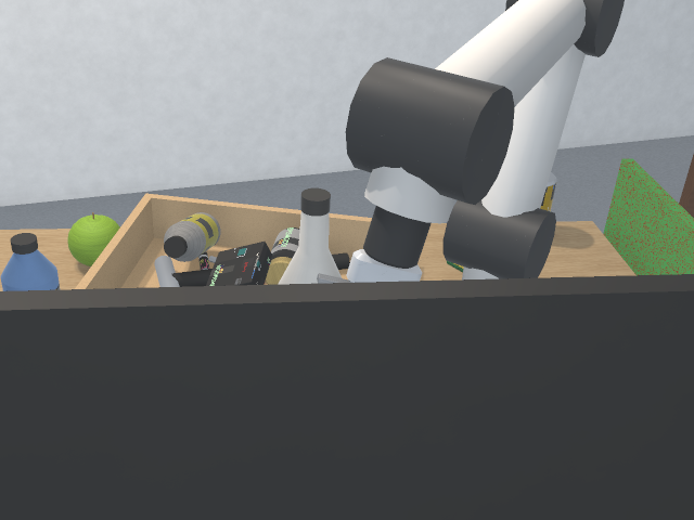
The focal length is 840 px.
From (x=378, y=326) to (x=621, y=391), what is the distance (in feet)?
0.610

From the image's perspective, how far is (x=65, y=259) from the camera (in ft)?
4.195

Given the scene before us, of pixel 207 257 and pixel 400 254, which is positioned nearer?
pixel 400 254

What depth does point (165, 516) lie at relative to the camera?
578mm

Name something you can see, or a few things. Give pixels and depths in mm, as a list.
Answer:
- box (241, 265): 1125 mm
- bottle (191, 236): 1182 mm

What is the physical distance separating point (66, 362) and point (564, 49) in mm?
624

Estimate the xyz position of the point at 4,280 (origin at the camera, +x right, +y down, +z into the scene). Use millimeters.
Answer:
(-413, 24, 1010)

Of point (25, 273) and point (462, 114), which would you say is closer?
point (462, 114)

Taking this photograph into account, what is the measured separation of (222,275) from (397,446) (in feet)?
1.953

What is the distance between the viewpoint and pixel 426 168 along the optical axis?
675 millimetres

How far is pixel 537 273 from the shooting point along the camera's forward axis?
1059mm

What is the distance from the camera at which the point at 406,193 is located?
694 millimetres

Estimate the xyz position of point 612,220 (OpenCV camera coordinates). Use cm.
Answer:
(47.2, -7.0, 148.7)

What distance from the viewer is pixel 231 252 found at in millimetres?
1160

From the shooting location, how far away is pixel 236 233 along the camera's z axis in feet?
4.335

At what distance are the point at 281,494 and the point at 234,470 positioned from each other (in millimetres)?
41

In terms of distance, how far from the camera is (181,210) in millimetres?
1312

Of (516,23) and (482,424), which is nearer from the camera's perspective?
(482,424)
